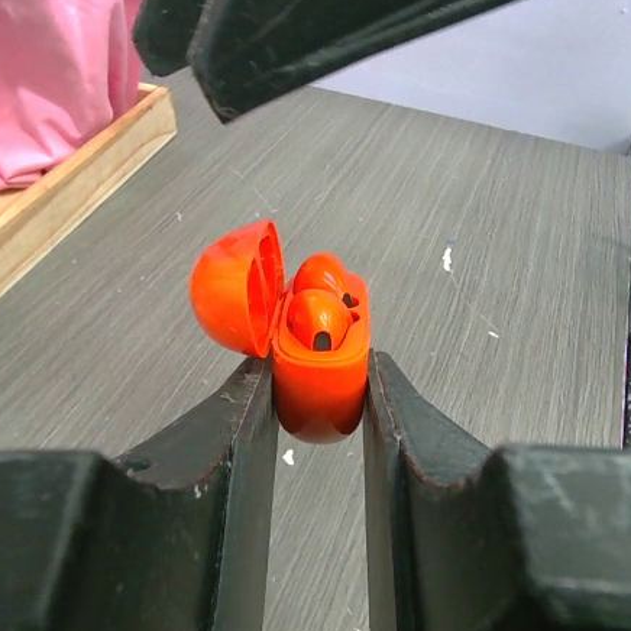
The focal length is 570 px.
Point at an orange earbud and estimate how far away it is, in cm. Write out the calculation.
Pixel: (319, 320)
Endpoints: (290, 305), (346, 333)
Size in pixels = √((346 - 290)² + (333 - 305)²) = 63 px
Real size ≈ 1.3 cm
Depth = focal length · real size / size in pixels = 570 · 1.3 / 63 = 11.8 cm
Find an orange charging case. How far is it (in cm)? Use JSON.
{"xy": [239, 291], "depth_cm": 11.1}
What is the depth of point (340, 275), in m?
0.134
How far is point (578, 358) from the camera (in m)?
0.417
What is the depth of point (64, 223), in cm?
48.9
